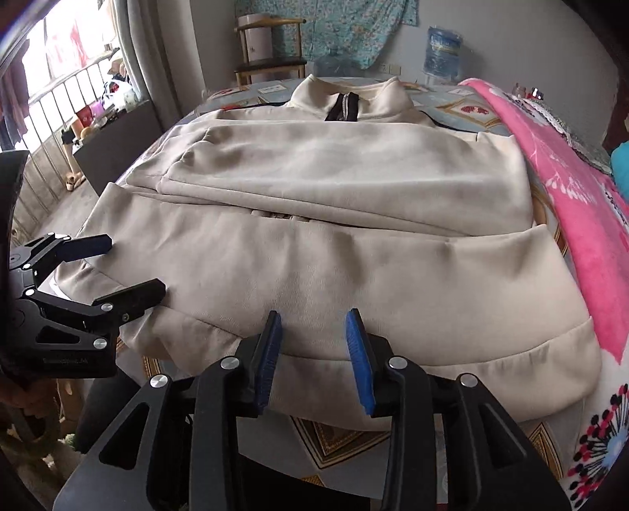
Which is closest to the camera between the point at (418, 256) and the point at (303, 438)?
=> The point at (303, 438) is closest.
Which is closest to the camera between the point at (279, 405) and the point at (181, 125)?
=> The point at (279, 405) is closest.
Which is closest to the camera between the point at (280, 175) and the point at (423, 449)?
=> The point at (423, 449) is closest.
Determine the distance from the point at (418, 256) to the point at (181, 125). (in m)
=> That's roughly 0.397 m.
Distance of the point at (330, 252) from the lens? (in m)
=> Approximately 0.153 m.
